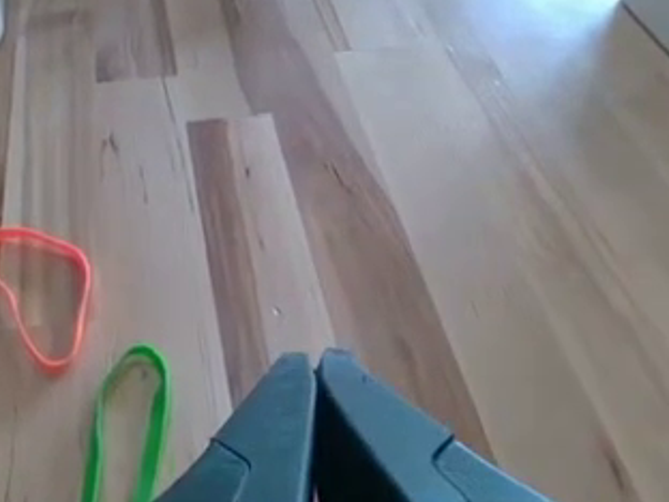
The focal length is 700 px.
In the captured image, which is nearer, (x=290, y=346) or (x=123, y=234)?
(x=290, y=346)

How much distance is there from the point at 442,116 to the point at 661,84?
0.128m

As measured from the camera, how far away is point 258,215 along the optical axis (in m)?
0.311

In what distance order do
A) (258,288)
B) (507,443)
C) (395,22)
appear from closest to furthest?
(507,443) < (258,288) < (395,22)

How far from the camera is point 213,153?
0.334m

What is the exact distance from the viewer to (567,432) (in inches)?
10.18

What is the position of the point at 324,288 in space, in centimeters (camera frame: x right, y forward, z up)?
(-0.5, 28.8, -1.6)

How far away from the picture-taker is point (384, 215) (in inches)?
12.55

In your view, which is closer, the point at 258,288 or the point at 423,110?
the point at 258,288

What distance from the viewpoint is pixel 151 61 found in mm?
376

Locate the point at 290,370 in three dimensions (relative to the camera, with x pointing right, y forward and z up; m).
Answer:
(-0.006, 0.096, -0.016)

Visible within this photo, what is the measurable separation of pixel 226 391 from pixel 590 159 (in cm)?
21.7

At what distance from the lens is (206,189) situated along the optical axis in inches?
12.50

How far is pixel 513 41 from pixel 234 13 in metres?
0.164

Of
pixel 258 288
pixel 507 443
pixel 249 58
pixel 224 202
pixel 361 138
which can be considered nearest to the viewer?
pixel 507 443

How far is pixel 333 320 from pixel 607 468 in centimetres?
11.0

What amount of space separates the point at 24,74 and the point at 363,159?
0.620ft

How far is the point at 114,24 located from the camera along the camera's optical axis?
396 millimetres

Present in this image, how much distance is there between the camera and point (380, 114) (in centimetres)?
36.5

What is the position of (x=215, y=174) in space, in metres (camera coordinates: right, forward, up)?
(-0.057, 0.324, 0.036)

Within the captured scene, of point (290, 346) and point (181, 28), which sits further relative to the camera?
point (181, 28)

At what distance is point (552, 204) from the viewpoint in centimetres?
33.3

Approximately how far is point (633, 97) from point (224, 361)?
0.270 meters
